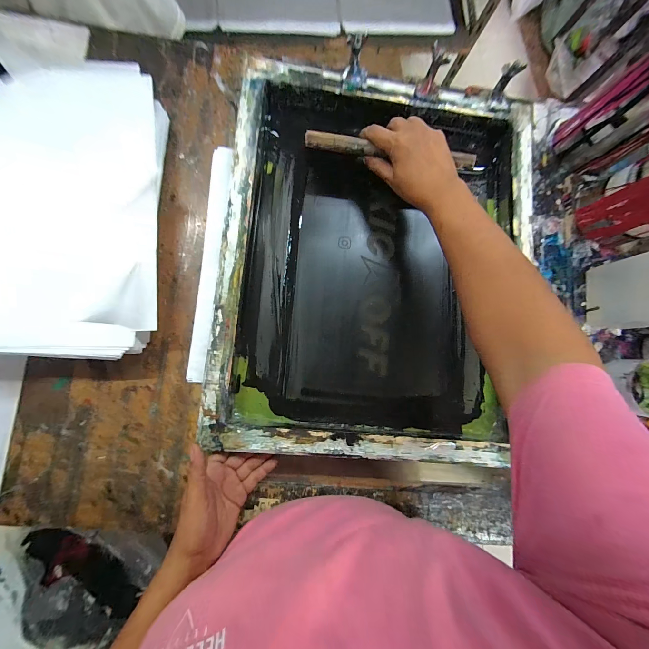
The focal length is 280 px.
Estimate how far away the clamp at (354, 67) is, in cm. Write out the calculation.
Opposite edges: (354, 33), (354, 90)
Physical span ≈ 8.4 cm
Apparent span = 90 − 33 = 57 px
Depth = focal length × physical span / apparent span = 280 × 8.4 / 57 = 41.3 cm
